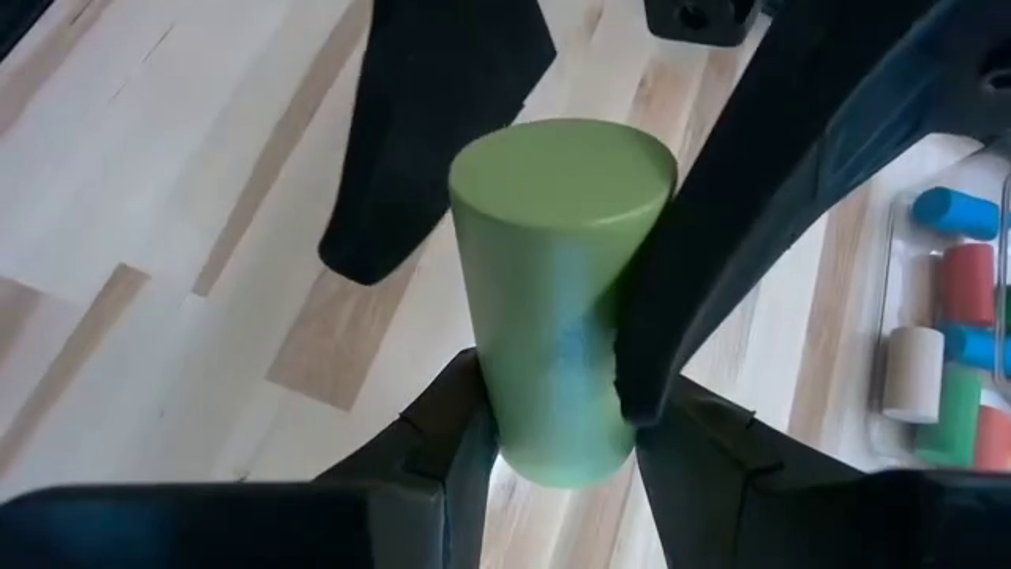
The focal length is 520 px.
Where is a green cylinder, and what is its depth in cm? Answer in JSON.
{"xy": [556, 299], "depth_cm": 6.0}
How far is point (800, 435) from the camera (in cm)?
33.9
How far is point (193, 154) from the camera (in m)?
0.27
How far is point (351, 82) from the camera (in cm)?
30.8
